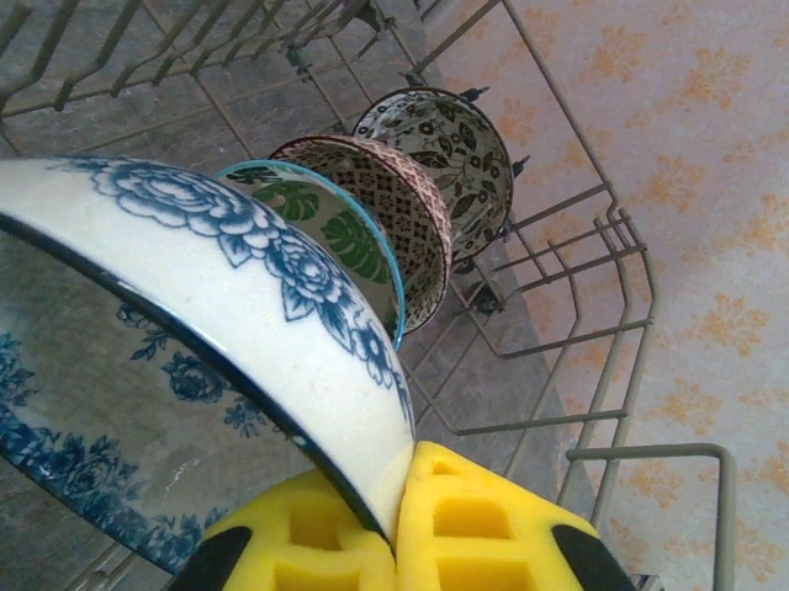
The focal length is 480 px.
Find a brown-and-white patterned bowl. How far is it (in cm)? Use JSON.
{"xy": [392, 187], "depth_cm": 22.5}
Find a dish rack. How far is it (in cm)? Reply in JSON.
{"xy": [206, 36], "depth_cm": 33.8}
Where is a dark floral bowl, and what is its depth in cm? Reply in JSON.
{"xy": [228, 360], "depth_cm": 5.6}
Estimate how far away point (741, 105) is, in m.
0.413
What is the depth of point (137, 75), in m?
0.301
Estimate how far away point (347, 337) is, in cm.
7.3
